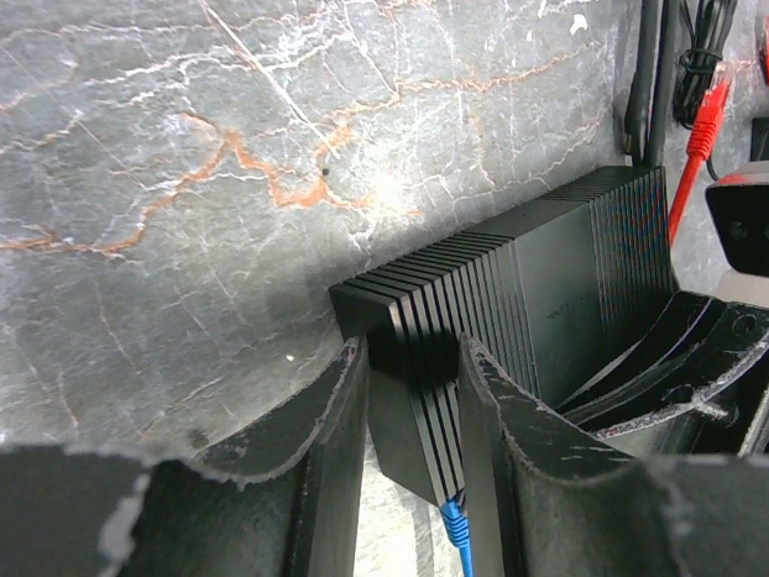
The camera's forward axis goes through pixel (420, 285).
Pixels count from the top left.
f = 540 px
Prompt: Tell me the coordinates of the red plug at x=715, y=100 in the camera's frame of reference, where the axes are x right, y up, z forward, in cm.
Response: (13.1, 8.2, 23.7)

